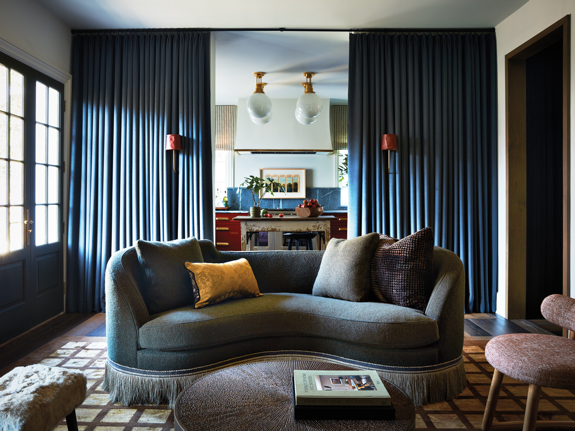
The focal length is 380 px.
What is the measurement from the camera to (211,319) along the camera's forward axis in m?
2.01

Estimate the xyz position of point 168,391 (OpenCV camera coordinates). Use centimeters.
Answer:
(-61, 89, 192)

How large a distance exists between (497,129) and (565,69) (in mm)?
893

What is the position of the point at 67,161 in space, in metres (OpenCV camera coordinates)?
(-2.16, -0.53, 3.71)

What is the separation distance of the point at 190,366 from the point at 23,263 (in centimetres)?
207

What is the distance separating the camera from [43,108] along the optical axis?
341cm

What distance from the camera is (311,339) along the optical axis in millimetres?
2129

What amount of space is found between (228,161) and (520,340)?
5.71 metres

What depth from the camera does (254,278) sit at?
8.17ft

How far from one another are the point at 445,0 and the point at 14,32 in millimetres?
3507

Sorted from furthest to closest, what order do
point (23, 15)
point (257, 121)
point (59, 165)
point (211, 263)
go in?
1. point (257, 121)
2. point (59, 165)
3. point (23, 15)
4. point (211, 263)

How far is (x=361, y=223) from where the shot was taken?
3.76 meters

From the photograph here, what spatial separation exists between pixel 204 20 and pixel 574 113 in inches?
126

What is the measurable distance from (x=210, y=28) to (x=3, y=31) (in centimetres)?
169

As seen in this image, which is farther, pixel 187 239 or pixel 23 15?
pixel 23 15

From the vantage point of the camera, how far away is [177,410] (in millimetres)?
1213

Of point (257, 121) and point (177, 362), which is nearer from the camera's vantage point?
point (177, 362)

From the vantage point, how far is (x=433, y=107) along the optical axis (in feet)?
12.3

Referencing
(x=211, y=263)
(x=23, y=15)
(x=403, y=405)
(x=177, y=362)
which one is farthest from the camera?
(x=23, y=15)

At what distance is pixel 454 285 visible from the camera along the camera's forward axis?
81.5 inches

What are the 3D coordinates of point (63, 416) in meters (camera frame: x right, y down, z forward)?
(-0.78, 0.70, 1.32)

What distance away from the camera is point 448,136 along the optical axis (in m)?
3.75

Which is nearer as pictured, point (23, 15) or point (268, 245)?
point (23, 15)
